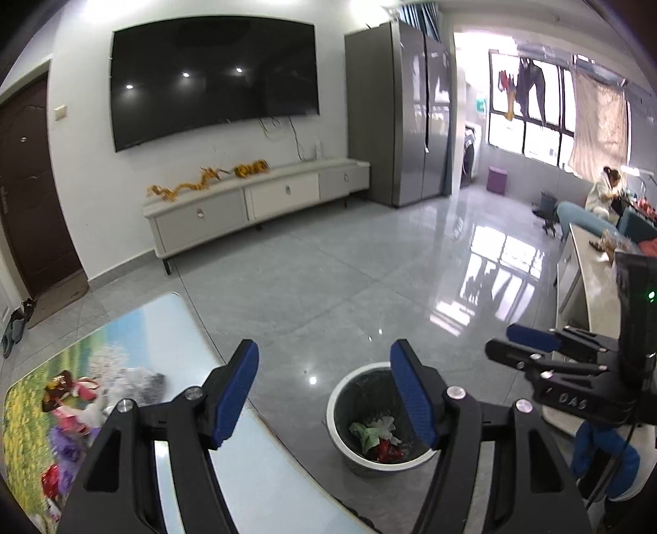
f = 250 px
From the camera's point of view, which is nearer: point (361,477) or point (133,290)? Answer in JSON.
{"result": "point (361,477)"}
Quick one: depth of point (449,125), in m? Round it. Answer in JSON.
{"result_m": 2.1}
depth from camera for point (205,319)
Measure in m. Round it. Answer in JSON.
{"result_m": 1.0}
